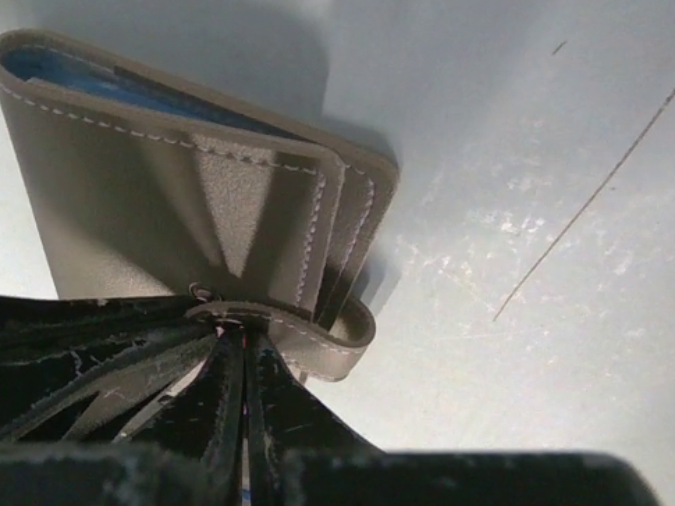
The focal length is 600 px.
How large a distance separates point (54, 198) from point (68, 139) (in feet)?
0.069

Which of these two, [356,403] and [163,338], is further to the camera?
[356,403]

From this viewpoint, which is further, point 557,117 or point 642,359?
point 642,359

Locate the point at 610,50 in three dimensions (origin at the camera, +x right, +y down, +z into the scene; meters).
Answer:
(0.036, -0.027, 0.087)

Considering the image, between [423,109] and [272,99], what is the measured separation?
27 mm

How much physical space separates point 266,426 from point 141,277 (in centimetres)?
6.5

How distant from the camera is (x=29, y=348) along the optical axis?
94 millimetres

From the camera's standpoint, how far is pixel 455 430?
17.2 centimetres

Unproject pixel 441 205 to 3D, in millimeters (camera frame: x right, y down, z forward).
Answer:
(19, -9, 115)

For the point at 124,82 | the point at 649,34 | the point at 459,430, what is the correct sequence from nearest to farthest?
the point at 649,34, the point at 124,82, the point at 459,430

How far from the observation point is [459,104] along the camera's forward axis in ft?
0.326

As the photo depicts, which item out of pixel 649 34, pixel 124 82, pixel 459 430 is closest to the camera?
pixel 649 34

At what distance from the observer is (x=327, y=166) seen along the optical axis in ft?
0.344

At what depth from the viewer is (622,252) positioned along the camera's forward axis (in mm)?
111

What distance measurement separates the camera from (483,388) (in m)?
0.154

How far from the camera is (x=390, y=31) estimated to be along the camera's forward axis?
0.093 meters

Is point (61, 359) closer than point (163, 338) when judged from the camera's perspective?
Yes

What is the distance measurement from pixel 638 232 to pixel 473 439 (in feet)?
0.285

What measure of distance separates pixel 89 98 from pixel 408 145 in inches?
2.22

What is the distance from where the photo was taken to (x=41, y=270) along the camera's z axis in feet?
0.598

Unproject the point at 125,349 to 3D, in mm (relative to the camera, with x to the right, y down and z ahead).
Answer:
(-40, 18, 108)

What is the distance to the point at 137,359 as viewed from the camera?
109 mm

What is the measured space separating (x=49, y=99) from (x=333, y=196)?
0.176 ft
